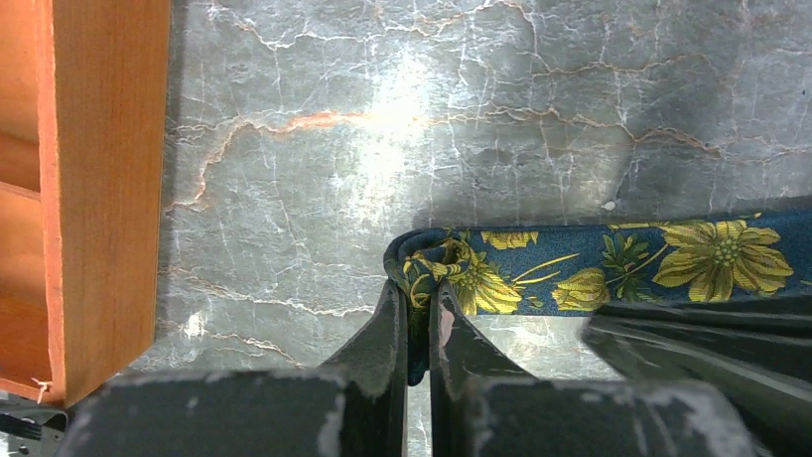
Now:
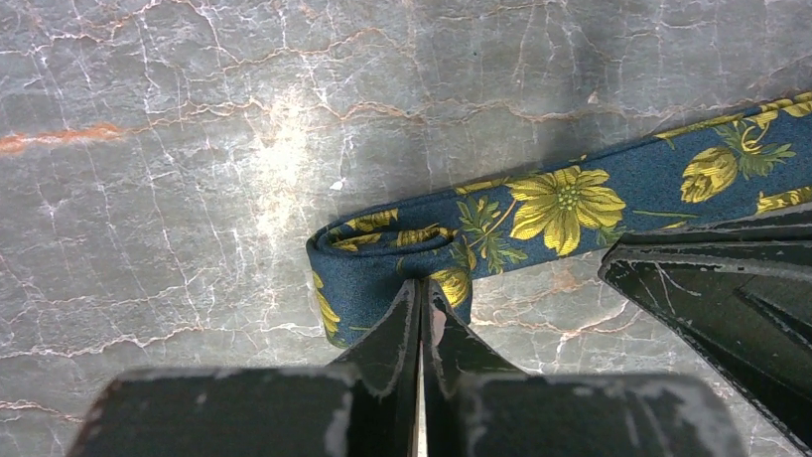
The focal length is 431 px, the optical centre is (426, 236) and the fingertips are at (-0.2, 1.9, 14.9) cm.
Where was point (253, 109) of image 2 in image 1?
[550, 118]
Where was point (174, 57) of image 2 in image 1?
[489, 57]
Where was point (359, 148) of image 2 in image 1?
[644, 172]
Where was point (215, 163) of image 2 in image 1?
[497, 164]
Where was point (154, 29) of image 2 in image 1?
[479, 29]
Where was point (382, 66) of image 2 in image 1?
[695, 93]
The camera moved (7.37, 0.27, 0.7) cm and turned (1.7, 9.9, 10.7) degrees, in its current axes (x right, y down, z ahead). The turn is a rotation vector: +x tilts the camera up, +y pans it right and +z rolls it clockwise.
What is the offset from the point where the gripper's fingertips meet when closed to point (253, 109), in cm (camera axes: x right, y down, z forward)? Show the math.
Same point in image 1: (550, 118)
Lens distortion: small
Corrected for the turn = (550, 118) rotated by (-1.7, -9.9, -10.7) degrees = (451, 121)
Parallax in x = 451 − 253 = 198 px
Pixels from centre = 451 − 426 = 25 px
Depth = (focal length × move right − pixels from centre × move ahead) ÷ parallax = (431 × 7.37 − 25 × 0.7) ÷ 198 = (3176.47 − 17.5) ÷ 198 = 3158.97 ÷ 198 = 16.0 cm
Right of the camera = (x − centre x) × depth ÷ focal length = (253 − 426) × 16.0 ÷ 431 = -6.4 cm
Down from the camera = (y − centre y) × depth ÷ focal length = (109 − 236) × 16.0 ÷ 431 = -4.7 cm
Offset = (right, down, depth) − fingertips = (-6.4, -4.7, 16.0) − (-0.2, 1.9, 14.9) = (-6.2, -6.6, 1.1) cm
Would the fingertips close on that exact spot? no
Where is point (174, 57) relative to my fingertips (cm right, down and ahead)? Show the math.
Same point in image 1: (489, 57)
Lens distortion: small
Corrected for the turn = (489, 57) rotated by (-1.7, -9.9, -10.7) degrees = (382, 71)
Parallax in x = 382 − 174 = 208 px
Pixels from centre = 382 − 426 = -44 px
Depth = (focal length × move right − pixels from centre × move ahead) ÷ parallax = (431 × 7.37 − (-44) × 0.7) ÷ 208 = (3176.47 − (-30.8)) ÷ 208 = 3207.27 ÷ 208 = 15.4 cm
Right of the camera = (x − centre x) × depth ÷ focal length = (174 − 426) × 15.4 ÷ 431 = -9.0 cm
Down from the camera = (y − centre y) × depth ÷ focal length = (57 − 236) × 15.4 ÷ 431 = -6.4 cm
Offset = (right, down, depth) − fingertips = (-9.0, -6.4, 15.4) − (-0.2, 1.9, 14.9) = (-8.8, -8.3, 0.5) cm
Would the fingertips close on that exact spot? no
